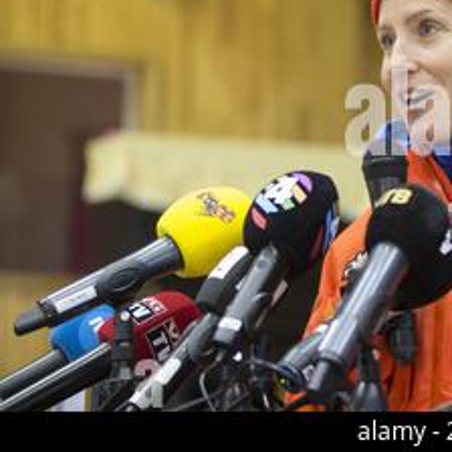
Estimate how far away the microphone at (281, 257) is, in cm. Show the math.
Edge pixels: (313, 171), (229, 353)
Physical size across the line of sight ~ 21.9 cm
Size in the image = sqrt((313 - 229)**2 + (353 - 171)**2) = 200 px
Focal length ~ 5360 px
Depth = focal length * physical size / size in the image = 5360 * 21.9 / 200 = 586.9 cm
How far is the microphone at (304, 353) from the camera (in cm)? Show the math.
Edge pixels: (322, 324), (292, 392)
Physical size across the line of sight ~ 8.0 cm
Size in the image = sqrt((322 - 292)**2 + (392 - 324)**2) = 74 px
Depth = focal length * physical size / size in the image = 5360 * 8.0 / 74 = 579.5 cm
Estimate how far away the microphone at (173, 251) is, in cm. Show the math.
Edge pixels: (20, 336), (228, 186)
Physical size across the line of sight ~ 28.8 cm
Size in the image = sqrt((228 - 20)**2 + (336 - 186)**2) = 256 px
Depth = focal length * physical size / size in the image = 5360 * 28.8 / 256 = 603.0 cm
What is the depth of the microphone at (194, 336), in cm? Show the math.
Edge pixels: (247, 249), (140, 410)
Physical size across the line of sight ~ 21.0 cm
Size in the image = sqrt((247 - 140)**2 + (410 - 249)**2) = 193 px
Depth = focal length * physical size / size in the image = 5360 * 21.0 / 193 = 583.2 cm
